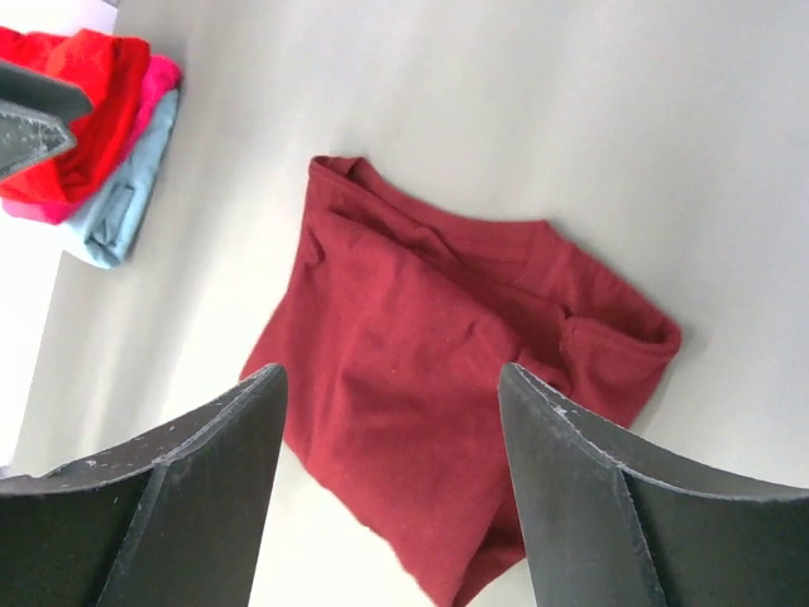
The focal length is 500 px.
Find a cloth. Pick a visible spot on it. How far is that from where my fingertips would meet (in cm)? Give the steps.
Where the fingertips would meet: at (391, 375), depth ≈ 14.9 cm
Cloth: at (406, 310), depth ≈ 29.3 cm
Ahead = object depth − fingertip depth = 29.3 − 14.9 = 14.4 cm
Right of the fingertips ≈ 0.5 cm
Down from the fingertips ≈ -1.9 cm
Total distance = √(ahead² + right² + down²) = √(14.4² + 0.5² + (-1.9)²) = 14.5 cm
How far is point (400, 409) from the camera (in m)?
0.294
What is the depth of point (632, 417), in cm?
26.0
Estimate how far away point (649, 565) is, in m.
0.060
